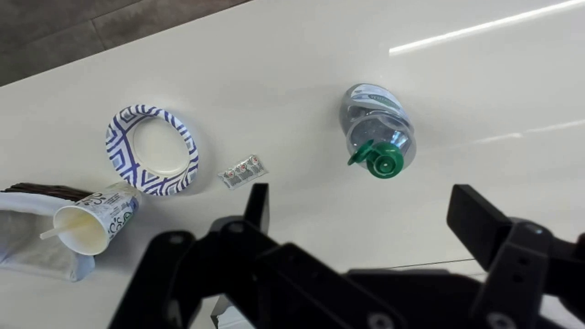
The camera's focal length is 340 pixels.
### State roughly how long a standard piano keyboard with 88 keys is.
A standard 88-key piano keyboard is about 1.2 metres (4 feet) long.

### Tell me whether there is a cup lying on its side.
Yes, a paper cup is lying on its side at the left.

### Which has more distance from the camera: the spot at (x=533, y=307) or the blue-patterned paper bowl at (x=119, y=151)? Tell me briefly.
The blue-patterned paper bowl at (x=119, y=151) is more distant.

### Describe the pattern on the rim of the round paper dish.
The rim has a blue and white geometric pattern of angular, nested lines.

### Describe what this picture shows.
A gripper's dark fingers reach over a white surface holding a clear bottle with a green cap, a patterned paper bowl, a small packet, a tipped cup and a pouch-like item.

